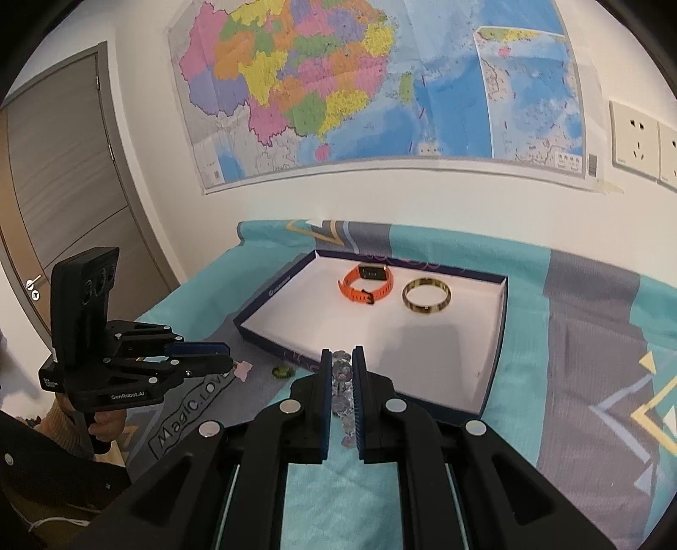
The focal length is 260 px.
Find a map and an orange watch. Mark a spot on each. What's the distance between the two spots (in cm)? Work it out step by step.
Map: pixel (283, 84), depth ~ 34.7 cm
Orange watch: pixel (367, 272), depth ~ 36.3 cm
Gap in the image plane ~ 37.2 cm
Depth gap = 36.3 - 34.7 = 1.6 cm
Distance = sqrt(gap in the image plane**2 + depth gap**2) = sqrt(37.2**2 + 1.6**2) = 37.2 cm
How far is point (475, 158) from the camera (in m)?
0.276
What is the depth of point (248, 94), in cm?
39.6
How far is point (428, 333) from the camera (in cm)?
26.9
